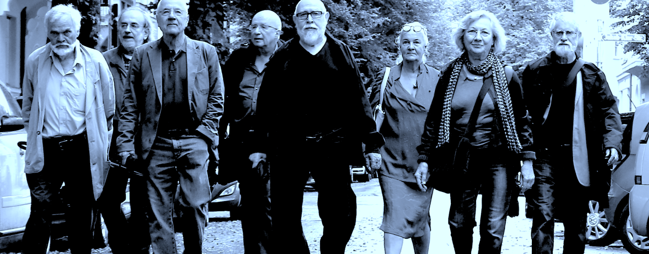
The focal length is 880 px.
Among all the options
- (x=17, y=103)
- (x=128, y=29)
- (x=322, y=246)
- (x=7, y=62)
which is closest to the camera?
(x=322, y=246)

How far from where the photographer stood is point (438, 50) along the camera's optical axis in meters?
37.0

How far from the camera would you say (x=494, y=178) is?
19.6ft

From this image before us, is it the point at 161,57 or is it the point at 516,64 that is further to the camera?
the point at 516,64

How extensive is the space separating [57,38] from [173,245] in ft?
6.00

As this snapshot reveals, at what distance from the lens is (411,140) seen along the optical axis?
6777 mm

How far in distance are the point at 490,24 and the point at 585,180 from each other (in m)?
1.44

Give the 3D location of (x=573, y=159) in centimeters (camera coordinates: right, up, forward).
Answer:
(187, -25, 659)

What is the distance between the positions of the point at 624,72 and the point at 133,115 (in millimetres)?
41437

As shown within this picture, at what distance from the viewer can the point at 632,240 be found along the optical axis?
918 cm

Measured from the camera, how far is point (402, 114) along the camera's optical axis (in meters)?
6.82

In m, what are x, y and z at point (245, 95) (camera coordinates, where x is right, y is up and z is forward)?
(-0.66, 0.26, 7.29)

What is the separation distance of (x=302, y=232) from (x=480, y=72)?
1.65 m

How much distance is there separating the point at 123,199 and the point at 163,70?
145 cm

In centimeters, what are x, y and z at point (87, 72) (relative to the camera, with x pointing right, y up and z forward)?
(-183, 42, 679)

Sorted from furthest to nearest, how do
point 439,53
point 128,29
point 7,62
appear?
point 439,53 → point 7,62 → point 128,29

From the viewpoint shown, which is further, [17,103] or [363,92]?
[17,103]

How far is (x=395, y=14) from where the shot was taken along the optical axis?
95.7 ft

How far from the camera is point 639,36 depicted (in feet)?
56.3

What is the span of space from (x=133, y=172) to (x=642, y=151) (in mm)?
5041

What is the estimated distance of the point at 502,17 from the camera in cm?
4228

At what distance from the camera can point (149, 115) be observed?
6301 mm

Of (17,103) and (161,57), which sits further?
(17,103)
